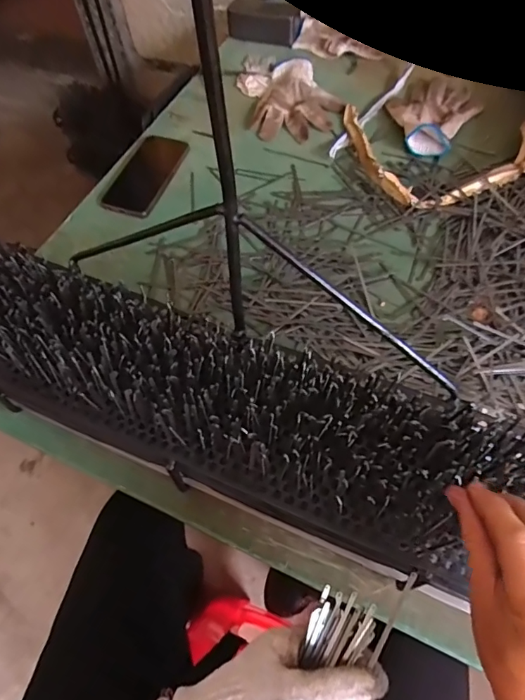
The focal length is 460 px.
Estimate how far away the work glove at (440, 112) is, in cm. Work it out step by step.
Edge pixels: (405, 144), (470, 92)
Actual size ≈ 13.0 cm
Apparent size = √((470 - 405)² + (144 - 92)²) = 83 px
Depth = focal length · actual size / apparent size = 460 · 13.0 / 83 = 72.0 cm
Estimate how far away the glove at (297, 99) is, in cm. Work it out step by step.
Edge pixels: (236, 78), (344, 105)
Actual size ≈ 18.7 cm
Apparent size = √((344 - 236)² + (105 - 78)²) = 111 px
Depth = focal length · actual size / apparent size = 460 · 18.7 / 111 = 77.5 cm
